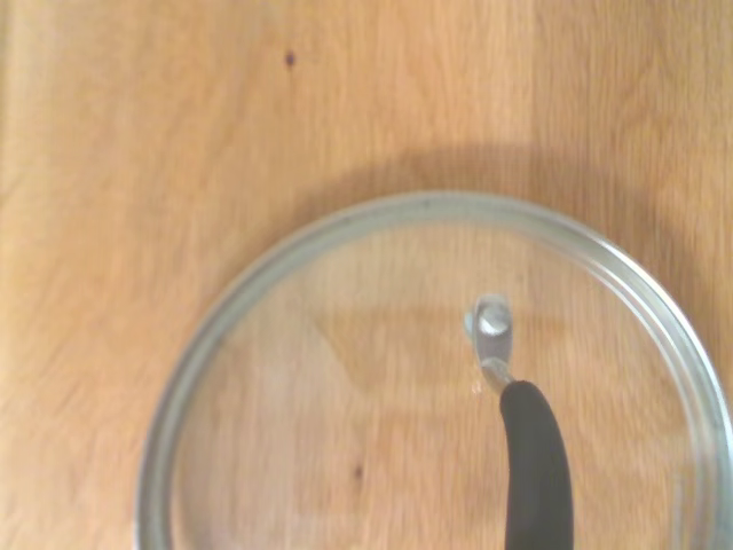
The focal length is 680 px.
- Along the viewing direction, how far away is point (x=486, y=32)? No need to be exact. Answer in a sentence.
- From where the picture was taken, point (x=486, y=32) is about 234 mm away.
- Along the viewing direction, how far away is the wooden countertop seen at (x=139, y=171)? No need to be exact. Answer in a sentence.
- From where the picture was taken, the wooden countertop seen at (x=139, y=171) is about 207 mm away.
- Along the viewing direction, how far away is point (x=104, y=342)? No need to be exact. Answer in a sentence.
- From where the picture was taken, point (x=104, y=342) is about 204 mm away.
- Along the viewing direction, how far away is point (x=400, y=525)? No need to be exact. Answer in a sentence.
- From where the picture was taken, point (x=400, y=525) is about 217 mm away.
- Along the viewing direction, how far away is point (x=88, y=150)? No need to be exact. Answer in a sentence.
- From where the picture was taken, point (x=88, y=150) is about 204 mm away.
